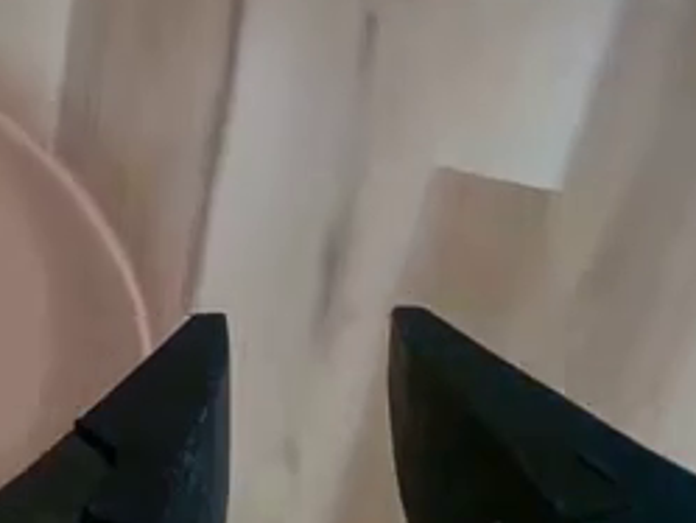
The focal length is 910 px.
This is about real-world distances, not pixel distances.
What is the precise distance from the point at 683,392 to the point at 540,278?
0.186 feet

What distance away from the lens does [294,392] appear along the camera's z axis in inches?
10.59

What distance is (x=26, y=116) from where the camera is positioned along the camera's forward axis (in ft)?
0.749

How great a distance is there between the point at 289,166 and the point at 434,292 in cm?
5.5

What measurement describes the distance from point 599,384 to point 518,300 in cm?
3.7

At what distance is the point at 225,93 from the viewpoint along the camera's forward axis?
0.754ft

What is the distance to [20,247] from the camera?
0.787 ft

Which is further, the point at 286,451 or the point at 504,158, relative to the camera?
the point at 286,451

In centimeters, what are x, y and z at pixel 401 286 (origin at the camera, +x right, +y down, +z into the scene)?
(1.4, 0.7, 25.7)

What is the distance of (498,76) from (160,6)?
8.7 centimetres

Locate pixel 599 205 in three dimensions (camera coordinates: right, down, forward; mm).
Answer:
(65, -15, 251)

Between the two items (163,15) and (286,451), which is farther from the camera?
(286,451)

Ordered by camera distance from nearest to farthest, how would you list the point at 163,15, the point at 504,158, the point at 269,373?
the point at 163,15, the point at 504,158, the point at 269,373

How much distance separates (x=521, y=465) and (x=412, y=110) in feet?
0.566

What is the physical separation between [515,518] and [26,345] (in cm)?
21.1

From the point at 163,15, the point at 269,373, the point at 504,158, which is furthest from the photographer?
the point at 269,373

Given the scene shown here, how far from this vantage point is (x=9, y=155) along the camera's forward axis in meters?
0.226

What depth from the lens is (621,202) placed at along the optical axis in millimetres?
251

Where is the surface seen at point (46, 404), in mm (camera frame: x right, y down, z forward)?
(-90, 42, 264)

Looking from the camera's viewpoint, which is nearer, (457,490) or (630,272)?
(457,490)

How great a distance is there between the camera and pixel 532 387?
88 mm

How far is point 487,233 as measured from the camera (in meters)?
0.252

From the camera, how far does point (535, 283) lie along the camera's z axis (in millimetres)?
259
